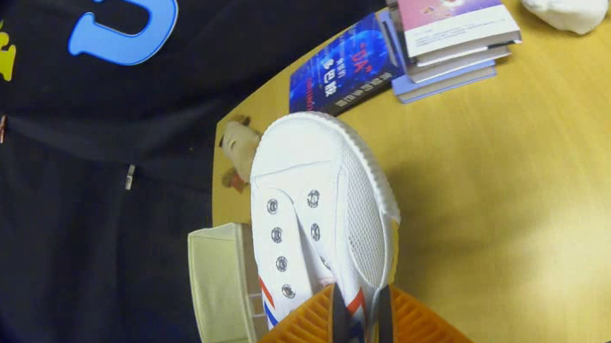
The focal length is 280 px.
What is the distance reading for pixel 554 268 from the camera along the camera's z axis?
0.681 ft

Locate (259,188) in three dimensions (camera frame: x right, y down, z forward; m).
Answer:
(-0.029, 0.011, 0.171)

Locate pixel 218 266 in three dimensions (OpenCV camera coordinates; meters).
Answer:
(-0.189, 0.219, 0.533)

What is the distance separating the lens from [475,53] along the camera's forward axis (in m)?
0.29

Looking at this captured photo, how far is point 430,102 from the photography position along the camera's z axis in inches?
15.25

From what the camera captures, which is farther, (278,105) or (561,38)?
(278,105)

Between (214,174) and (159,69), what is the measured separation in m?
0.43

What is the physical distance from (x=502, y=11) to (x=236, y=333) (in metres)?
0.78

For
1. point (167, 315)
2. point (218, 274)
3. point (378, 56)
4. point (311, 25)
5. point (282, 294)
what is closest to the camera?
point (282, 294)

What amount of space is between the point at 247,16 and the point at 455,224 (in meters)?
0.69

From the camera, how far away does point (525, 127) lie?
273mm

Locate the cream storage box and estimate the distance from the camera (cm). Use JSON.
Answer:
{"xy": [226, 287], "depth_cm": 52.1}

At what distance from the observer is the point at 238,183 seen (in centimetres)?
67.3

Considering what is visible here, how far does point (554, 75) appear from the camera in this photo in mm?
246

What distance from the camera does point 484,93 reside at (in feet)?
1.07

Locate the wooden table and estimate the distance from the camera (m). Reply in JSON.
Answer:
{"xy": [563, 202], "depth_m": 0.220}

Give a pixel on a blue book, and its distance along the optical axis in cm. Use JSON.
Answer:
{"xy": [345, 66], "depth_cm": 47.0}

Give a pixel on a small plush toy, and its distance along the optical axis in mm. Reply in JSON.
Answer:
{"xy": [238, 151], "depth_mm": 657}

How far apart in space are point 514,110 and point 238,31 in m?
0.67

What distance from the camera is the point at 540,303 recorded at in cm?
20.6

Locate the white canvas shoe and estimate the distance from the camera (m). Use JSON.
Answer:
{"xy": [322, 219], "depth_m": 0.138}

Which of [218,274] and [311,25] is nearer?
[218,274]
